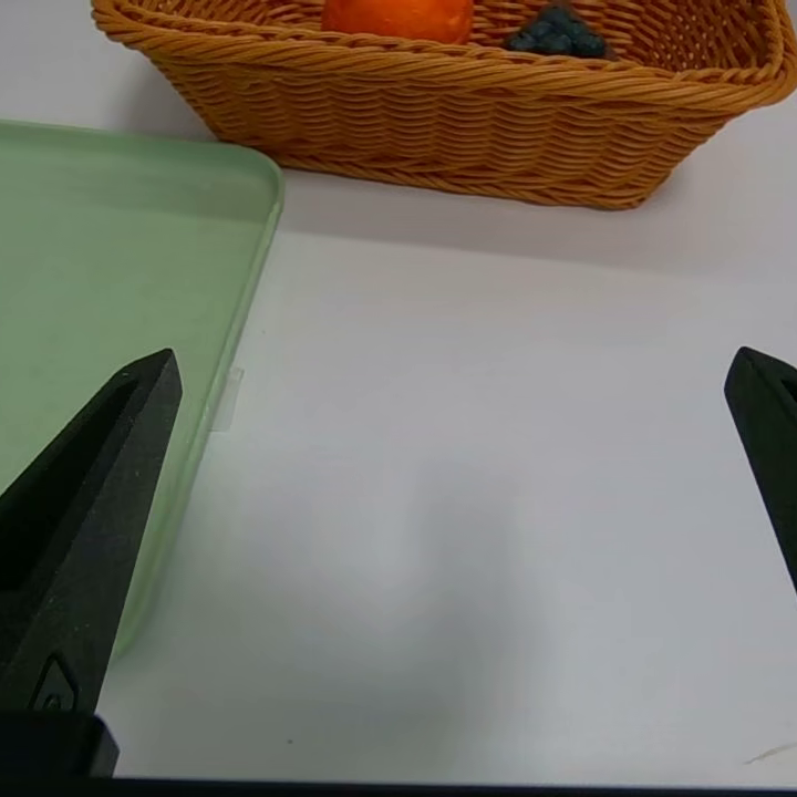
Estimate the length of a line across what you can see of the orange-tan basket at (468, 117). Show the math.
Physical span ≈ 24.8 cm
Edge pixels: (190, 104), (766, 104)
Span in the image = 766 − 190 = 576 px
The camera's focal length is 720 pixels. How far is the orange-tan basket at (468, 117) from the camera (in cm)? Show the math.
Distance from the camera = focal length × physical span / span in the image = 720 × 24.8 / 576 = 31.0 cm
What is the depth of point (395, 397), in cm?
29.2
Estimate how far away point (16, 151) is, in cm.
37.5
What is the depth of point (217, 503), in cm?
26.0
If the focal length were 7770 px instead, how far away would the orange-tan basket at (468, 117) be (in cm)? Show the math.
Distance from the camera = focal length × physical span / span in the image = 7770 × 24.8 / 576 = 334.5 cm
